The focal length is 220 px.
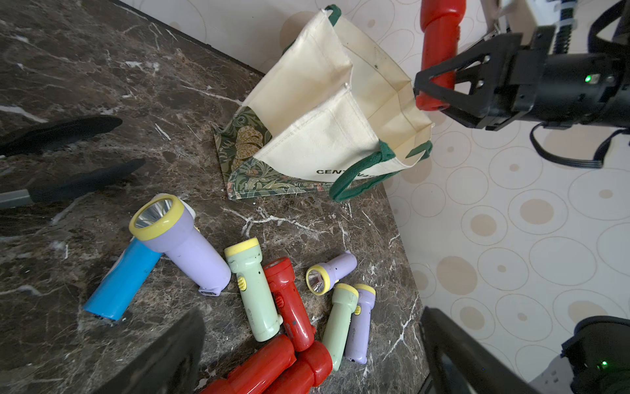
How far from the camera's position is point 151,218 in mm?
203

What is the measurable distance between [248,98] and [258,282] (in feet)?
0.753

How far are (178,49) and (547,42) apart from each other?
0.471 m

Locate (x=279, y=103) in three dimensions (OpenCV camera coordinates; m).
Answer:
(-0.044, -0.117, 0.295)

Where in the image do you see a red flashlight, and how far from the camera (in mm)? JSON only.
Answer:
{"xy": [439, 41], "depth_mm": 241}

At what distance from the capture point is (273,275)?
0.309m

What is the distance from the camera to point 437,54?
244 mm

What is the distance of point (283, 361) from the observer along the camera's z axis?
0.913ft

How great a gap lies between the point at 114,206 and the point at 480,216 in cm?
78.9

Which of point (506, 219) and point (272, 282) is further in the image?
point (506, 219)

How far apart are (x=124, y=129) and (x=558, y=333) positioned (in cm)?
92.1

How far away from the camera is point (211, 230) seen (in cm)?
30.6

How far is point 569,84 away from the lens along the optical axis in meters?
0.191

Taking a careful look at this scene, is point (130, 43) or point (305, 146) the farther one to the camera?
point (130, 43)

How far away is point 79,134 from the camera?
23.2cm

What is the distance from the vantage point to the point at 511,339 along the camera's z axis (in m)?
0.568

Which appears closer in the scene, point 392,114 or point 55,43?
point 55,43

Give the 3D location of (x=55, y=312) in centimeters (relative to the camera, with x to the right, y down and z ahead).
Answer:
(-22.2, 9.3, 19.0)
